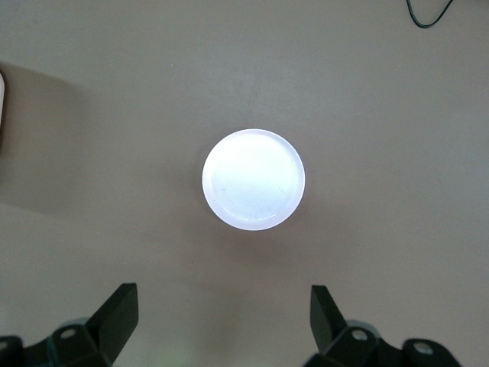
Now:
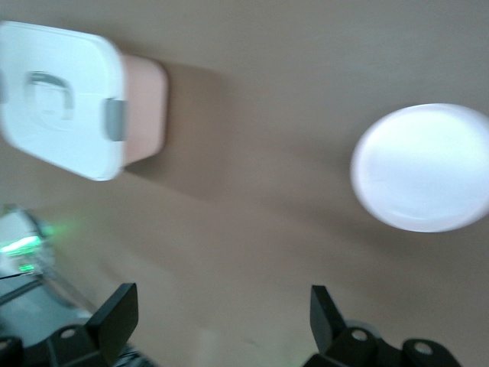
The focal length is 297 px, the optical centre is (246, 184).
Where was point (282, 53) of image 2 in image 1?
[138, 75]
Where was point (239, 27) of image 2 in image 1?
[95, 45]
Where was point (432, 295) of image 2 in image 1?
[266, 281]
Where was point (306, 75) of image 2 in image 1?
[160, 97]
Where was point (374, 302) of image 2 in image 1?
[224, 295]
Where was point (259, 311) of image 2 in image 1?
hidden
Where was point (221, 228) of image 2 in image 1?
[75, 244]
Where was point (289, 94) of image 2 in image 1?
[145, 112]
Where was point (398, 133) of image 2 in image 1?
[235, 151]
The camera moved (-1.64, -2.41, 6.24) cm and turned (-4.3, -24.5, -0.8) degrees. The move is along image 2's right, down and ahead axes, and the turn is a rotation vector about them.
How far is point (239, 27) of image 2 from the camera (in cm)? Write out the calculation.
Same point in image 1: (95, 45)
Lens distortion: small
With the camera's turn undone = (95, 45) rotated by (4.3, 24.5, 0.8) degrees = (233, 33)
Shift in x = 233 − 239 = -6 px, too small to triangulate
Depth ≈ 49.2 cm
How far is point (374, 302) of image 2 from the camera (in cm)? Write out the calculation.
Same point in image 1: (224, 295)
Lens distortion: small
With the camera's turn undone = (224, 295) rotated by (4.3, 24.5, 0.8) degrees = (353, 276)
Shift in y = 276 − 302 = -26 px
Pixels from centre = 276 − 184 = 92 px
Depth = (focal length × move down − pixels from centre × move ahead) / shift = (297 × (-2.41) − 92 × 6.24) / (-26) = (-715.77 − 574.08) / (-26) = -1289.85 / (-26) = 49.6 cm
